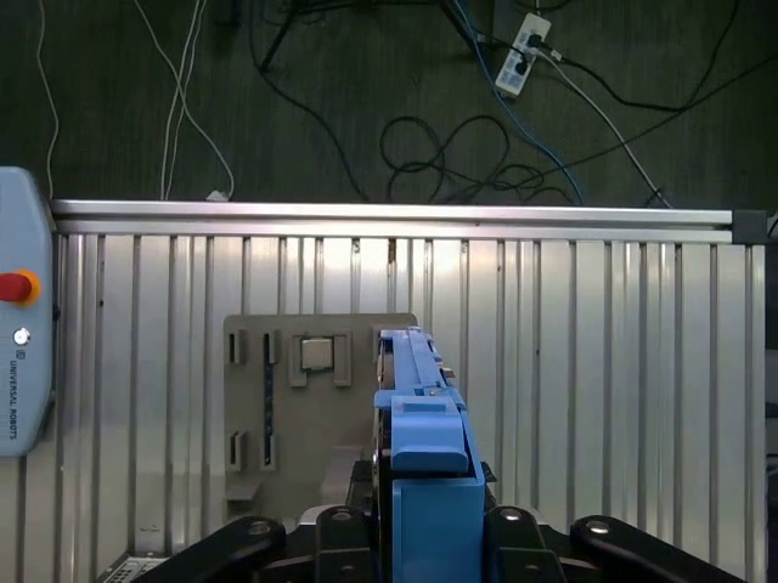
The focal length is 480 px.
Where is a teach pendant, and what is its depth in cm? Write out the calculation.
Pixel: (18, 352)
Edges: (26, 171), (26, 454)
Span in the image = 454 − 171 = 283 px
True span ≈ 29.0 cm
Distance from the camera = focal length × true span / span in the image = 480 × 29.0 / 283 = 49.2 cm
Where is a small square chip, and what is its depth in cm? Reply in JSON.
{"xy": [317, 354], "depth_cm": 50.9}
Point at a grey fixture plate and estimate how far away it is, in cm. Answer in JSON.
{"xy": [304, 413], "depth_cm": 51.5}
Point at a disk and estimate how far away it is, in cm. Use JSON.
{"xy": [419, 419], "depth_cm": 12.0}
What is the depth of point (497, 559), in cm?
9.5
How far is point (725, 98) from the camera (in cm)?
141.1
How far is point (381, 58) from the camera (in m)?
1.383
